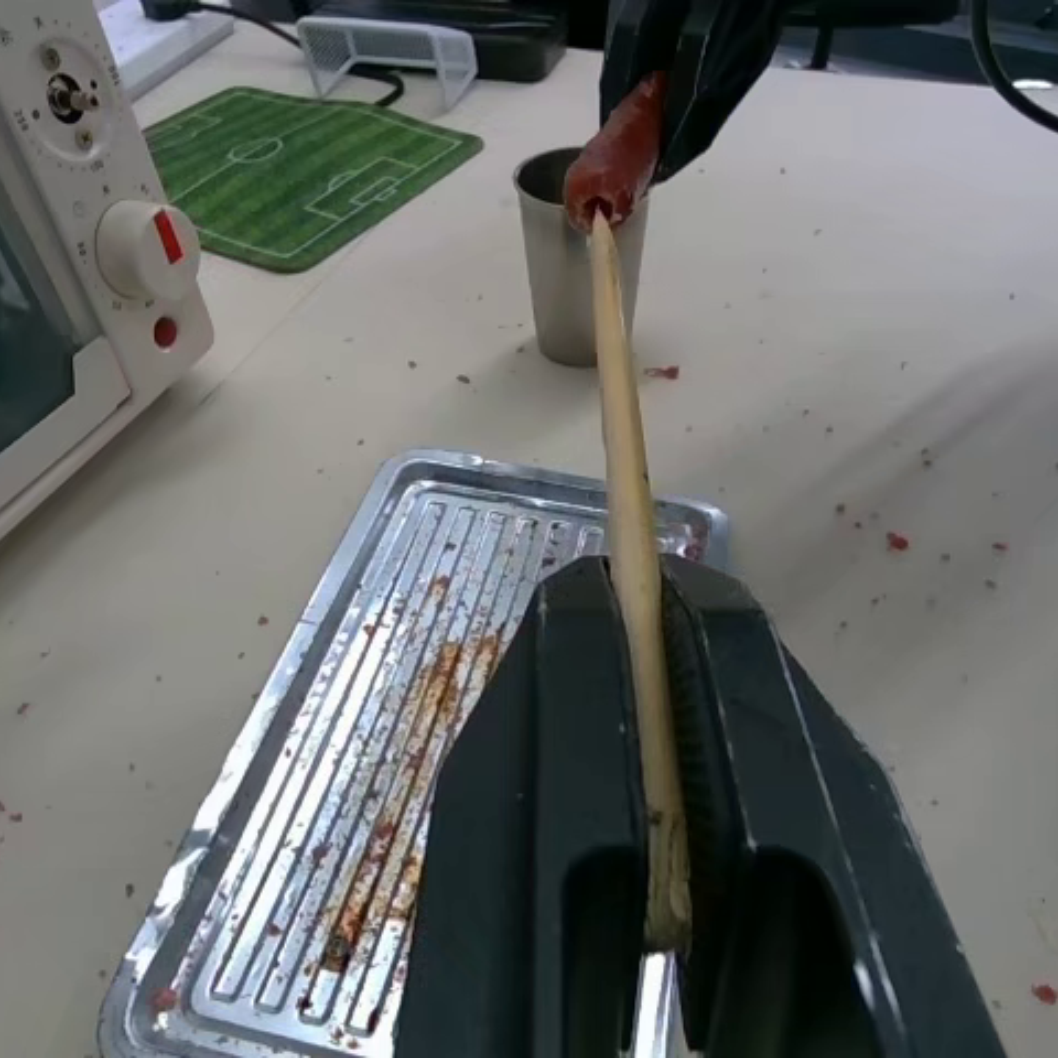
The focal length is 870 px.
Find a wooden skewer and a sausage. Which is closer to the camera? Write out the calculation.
Wooden skewer: pixel (635, 494), depth ≈ 9.7 cm
Sausage: pixel (609, 177), depth ≈ 16.6 cm
Comparison: 9.7 < 16.6
Answer: wooden skewer
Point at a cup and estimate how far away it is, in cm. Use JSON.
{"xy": [556, 247], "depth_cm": 36.8}
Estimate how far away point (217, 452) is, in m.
0.374
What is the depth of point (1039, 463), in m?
0.354
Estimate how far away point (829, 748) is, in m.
0.067
